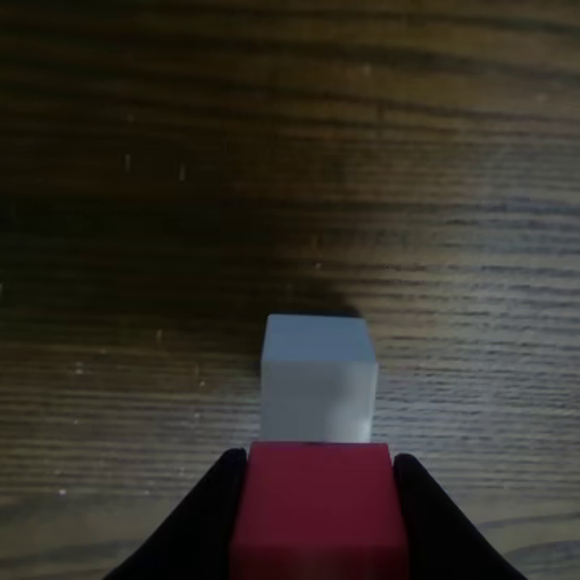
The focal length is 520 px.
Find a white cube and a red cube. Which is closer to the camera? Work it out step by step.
White cube: pixel (323, 379), depth ≈ 11.3 cm
Red cube: pixel (316, 516), depth ≈ 7.9 cm
Depths: 7.9 < 11.3
Closer to the camera: red cube
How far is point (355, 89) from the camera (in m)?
0.121
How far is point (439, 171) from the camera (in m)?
0.127
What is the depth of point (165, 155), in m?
0.124
